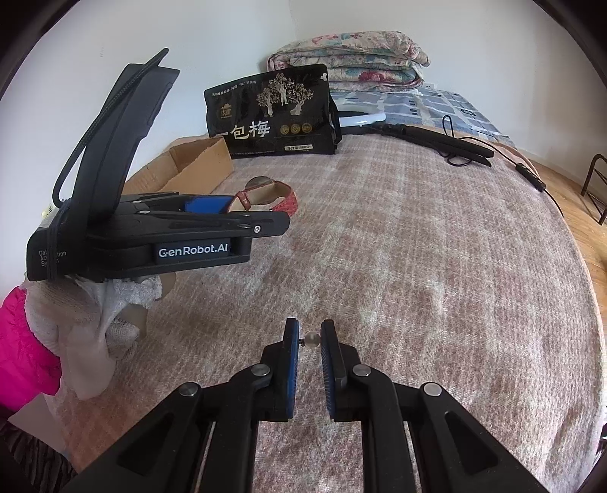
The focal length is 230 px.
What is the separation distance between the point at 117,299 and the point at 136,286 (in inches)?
0.59

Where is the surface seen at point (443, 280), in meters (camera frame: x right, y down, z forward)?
(0.111, 0.013, 0.164)

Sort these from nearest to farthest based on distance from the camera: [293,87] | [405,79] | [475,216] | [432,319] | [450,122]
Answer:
1. [432,319]
2. [475,216]
3. [293,87]
4. [450,122]
5. [405,79]

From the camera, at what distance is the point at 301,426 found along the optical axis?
117 mm

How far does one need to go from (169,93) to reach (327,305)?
0.822 meters

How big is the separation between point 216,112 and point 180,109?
434 millimetres

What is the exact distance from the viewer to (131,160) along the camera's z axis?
0.077 m

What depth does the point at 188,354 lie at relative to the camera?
159mm

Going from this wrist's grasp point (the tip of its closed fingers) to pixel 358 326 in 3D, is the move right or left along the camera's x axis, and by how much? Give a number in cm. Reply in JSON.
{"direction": "right", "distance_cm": 3.5}

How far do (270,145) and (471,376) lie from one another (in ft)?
1.326

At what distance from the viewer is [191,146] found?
351mm

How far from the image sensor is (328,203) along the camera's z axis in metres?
0.248

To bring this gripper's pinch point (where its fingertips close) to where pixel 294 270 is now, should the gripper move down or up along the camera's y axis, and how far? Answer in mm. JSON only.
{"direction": "up", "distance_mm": 31}

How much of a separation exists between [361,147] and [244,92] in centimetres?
22.1

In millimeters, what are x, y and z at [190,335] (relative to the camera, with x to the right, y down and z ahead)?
(-95, 59, 170)

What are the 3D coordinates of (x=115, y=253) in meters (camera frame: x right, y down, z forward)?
(-0.079, -0.004, 0.074)

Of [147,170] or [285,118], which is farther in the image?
[147,170]

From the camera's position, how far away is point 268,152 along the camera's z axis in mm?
367

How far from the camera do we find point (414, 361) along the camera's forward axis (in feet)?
0.428

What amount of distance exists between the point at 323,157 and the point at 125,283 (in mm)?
315

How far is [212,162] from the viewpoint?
300 mm

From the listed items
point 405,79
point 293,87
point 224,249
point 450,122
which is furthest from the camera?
point 405,79

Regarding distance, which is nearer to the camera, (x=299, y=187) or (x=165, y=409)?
(x=165, y=409)

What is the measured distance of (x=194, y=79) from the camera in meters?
0.567

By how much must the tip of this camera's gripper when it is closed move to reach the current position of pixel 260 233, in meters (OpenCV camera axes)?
(-0.032, -0.058, 0.029)

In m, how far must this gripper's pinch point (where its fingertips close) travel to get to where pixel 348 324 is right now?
0.040
